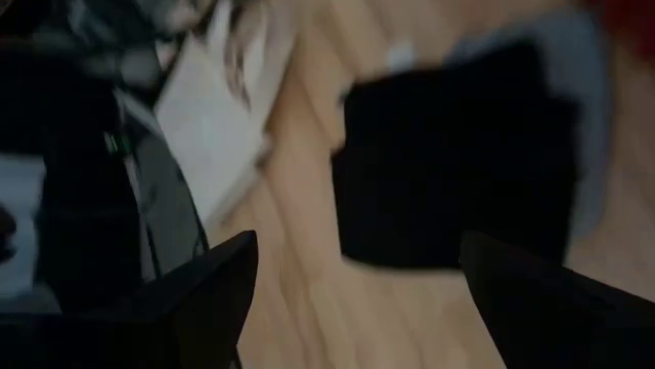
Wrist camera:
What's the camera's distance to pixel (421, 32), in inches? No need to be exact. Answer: I'd estimate 16 inches.
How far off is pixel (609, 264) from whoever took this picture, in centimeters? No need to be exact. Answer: Its depth is about 29 centimeters.
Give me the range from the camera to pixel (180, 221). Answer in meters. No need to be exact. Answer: Maybe 0.68 meters.
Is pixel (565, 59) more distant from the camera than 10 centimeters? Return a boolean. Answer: True
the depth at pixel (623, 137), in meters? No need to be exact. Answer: It's roughly 0.29 meters from the lens.
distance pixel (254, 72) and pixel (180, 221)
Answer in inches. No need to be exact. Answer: That's roughly 14 inches.
